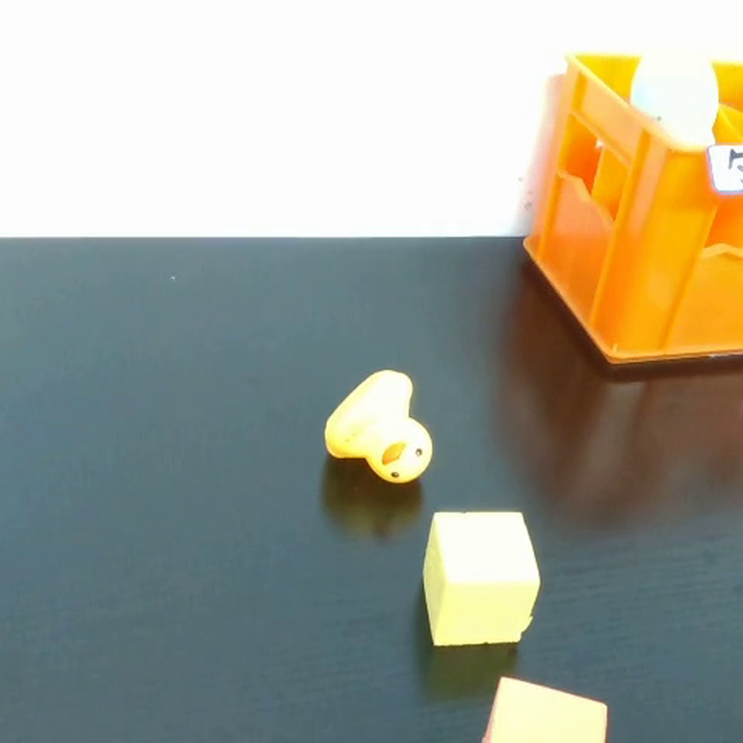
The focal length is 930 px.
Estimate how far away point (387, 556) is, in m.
0.396
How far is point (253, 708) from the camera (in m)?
0.328
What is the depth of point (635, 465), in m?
0.477
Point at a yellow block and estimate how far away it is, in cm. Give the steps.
Pixel: (480, 565)
Edges: (481, 513), (481, 643)
Size in the image = 643 - 513 = 130 px
Actual size ≈ 5.0 cm
Distance from the camera = focal length × actual size / size in the image = 930 × 5.0 / 130 = 35.8 cm
